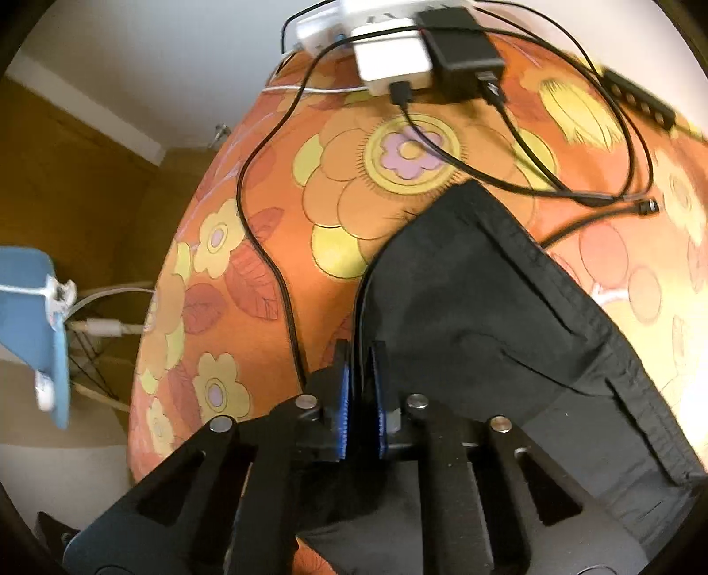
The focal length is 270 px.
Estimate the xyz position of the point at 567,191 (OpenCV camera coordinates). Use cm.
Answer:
(11.5, -4.8, 11.0)

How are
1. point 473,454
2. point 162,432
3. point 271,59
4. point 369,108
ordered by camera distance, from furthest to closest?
1. point 271,59
2. point 162,432
3. point 369,108
4. point 473,454

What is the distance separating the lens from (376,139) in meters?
0.167

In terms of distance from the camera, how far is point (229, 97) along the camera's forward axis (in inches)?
17.00

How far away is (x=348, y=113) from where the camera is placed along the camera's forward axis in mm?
183

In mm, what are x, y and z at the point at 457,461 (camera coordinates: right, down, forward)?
(24, 44, 51)

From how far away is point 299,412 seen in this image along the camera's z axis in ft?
0.237

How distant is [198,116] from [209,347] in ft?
2.336

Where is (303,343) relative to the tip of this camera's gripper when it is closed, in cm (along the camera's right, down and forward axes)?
(-3.4, 0.2, 2.8)

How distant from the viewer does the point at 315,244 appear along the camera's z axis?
0.553ft

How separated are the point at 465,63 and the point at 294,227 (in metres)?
0.154

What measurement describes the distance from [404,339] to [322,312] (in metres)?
0.051

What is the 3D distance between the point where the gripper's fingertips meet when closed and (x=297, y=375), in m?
0.050

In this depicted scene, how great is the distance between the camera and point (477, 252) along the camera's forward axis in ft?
0.421

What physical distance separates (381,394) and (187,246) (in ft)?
0.804

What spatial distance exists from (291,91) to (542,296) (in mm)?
283

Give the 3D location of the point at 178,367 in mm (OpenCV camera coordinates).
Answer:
(-170, 84, 204)

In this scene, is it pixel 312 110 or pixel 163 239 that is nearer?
pixel 312 110

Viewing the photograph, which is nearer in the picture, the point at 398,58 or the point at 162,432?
the point at 398,58

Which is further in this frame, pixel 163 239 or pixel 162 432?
pixel 163 239

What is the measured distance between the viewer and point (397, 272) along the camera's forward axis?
14.1 centimetres

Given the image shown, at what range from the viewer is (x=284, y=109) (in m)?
0.222

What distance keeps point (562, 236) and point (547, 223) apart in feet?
0.037

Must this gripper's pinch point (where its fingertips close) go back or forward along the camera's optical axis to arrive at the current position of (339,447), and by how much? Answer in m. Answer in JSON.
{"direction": "back", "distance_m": 0.067}

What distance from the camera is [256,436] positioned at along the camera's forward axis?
65 mm

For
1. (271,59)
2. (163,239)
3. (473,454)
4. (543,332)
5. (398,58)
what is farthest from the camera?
(163,239)

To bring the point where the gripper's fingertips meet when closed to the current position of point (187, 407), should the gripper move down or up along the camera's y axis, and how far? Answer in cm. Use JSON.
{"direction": "down", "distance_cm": 8.1}
